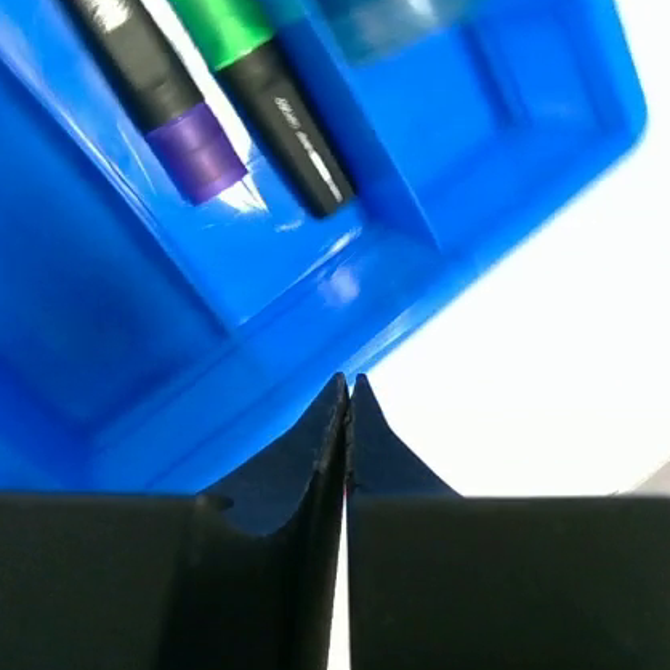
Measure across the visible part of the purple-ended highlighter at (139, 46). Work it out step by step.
Physical size ≈ 2.5 cm
Opposite edges: (103, 69), (161, 33)
Size in pixels = √((161 - 103)² + (69 - 33)²) = 68 px
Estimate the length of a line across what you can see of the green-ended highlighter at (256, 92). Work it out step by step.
Physical size ≈ 2.5 cm
Opposite edges: (237, 104), (291, 73)
Size in pixels = √((291 - 237)² + (104 - 73)²) = 62 px
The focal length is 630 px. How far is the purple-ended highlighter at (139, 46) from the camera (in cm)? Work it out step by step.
Depth = focal length × physical size / size in pixels = 630 × 2.5 / 68 = 23.2 cm
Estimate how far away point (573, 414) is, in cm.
39.7
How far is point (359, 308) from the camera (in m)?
0.244
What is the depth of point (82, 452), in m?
0.262
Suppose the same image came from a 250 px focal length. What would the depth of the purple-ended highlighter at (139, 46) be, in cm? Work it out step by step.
Depth = focal length × physical size / size in pixels = 250 × 2.5 / 68 = 9.2 cm
